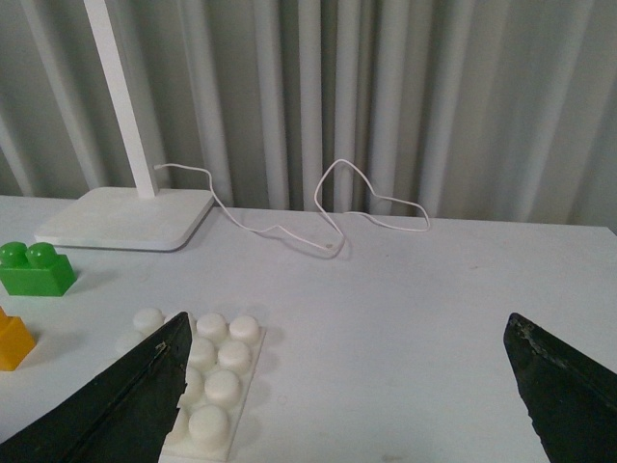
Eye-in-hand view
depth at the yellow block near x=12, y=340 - 33.9 centimetres
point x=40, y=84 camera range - 62.0 centimetres
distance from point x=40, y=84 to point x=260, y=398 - 63.1 centimetres
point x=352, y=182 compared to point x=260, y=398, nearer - point x=260, y=398
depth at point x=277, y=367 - 34.0 centimetres
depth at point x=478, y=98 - 51.7 centimetres
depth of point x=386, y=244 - 51.1 centimetres
